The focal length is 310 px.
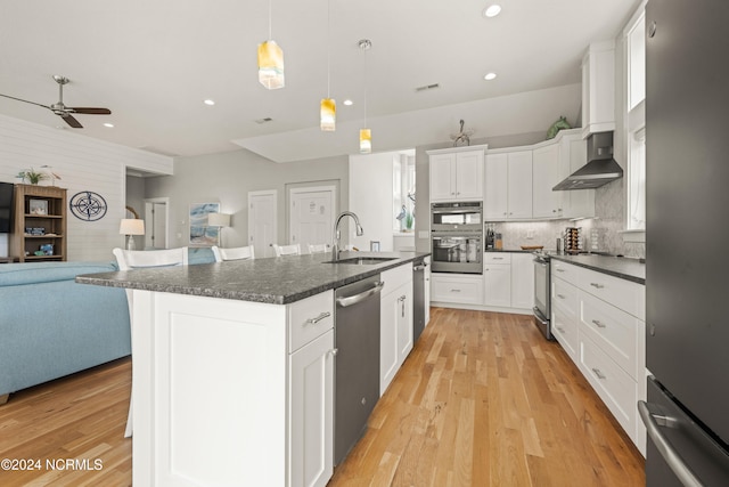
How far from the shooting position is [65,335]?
2.03m

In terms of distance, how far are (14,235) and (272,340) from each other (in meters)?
6.48

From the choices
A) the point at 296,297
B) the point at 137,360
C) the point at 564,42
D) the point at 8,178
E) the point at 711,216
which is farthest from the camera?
the point at 8,178

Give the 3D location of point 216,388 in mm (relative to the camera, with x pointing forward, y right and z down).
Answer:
(1033, -498, 488)

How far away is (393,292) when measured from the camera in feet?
6.70

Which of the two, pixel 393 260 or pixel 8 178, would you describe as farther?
pixel 8 178

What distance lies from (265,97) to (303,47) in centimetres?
134

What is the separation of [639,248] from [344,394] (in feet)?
9.08

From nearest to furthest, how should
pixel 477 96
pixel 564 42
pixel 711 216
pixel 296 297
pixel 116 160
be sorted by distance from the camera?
pixel 711 216
pixel 296 297
pixel 564 42
pixel 477 96
pixel 116 160

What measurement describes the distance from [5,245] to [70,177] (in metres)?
1.50

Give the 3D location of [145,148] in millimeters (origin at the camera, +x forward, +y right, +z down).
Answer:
(6695, -4797, -2068)

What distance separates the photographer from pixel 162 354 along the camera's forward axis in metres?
1.12

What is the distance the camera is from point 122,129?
543 centimetres

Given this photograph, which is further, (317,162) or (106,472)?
(317,162)

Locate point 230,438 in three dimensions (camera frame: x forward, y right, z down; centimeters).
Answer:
(102, -45, 65)

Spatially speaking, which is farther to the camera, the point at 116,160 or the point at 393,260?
the point at 116,160

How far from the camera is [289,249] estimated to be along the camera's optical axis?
11.5ft

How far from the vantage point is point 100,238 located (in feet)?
19.9

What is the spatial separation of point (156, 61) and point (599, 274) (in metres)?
4.49

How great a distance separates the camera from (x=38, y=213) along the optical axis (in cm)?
494

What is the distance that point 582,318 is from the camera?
7.07 feet

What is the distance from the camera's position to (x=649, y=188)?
2.33 ft

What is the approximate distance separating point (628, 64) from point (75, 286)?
4725mm
